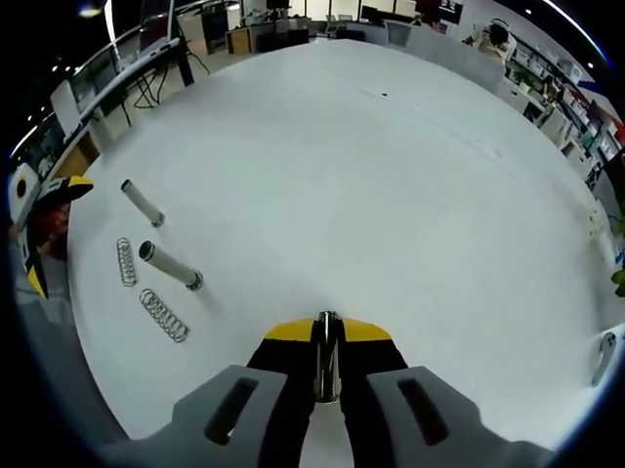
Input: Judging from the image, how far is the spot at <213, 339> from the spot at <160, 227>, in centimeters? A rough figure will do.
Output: Around 12 cm, point to point.
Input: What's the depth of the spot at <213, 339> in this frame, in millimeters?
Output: Approximately 114 mm.
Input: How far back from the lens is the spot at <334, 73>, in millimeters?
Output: About 340 mm from the camera.
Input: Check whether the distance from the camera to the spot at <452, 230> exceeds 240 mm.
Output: no
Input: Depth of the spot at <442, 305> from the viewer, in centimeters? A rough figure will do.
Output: Estimated at 13 cm.
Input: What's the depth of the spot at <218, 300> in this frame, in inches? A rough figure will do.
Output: 5 in from the camera.
